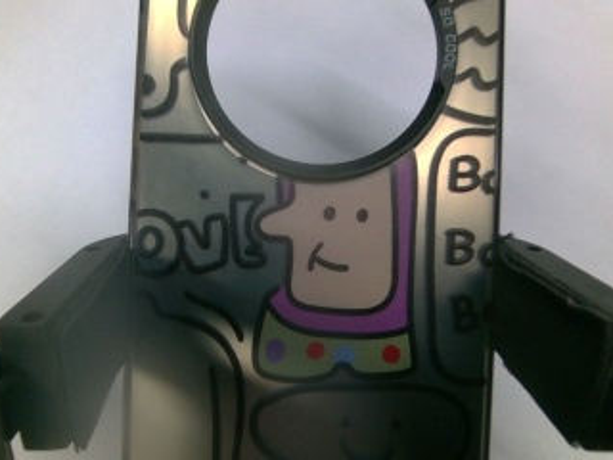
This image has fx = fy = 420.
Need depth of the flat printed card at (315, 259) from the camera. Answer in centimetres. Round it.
8 centimetres.
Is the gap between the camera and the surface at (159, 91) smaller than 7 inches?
Yes.
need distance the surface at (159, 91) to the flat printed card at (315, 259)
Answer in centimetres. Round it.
4 centimetres.
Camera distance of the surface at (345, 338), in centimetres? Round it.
8 centimetres.
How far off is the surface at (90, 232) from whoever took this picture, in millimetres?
138 millimetres.
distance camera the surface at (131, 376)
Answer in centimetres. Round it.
8 centimetres.
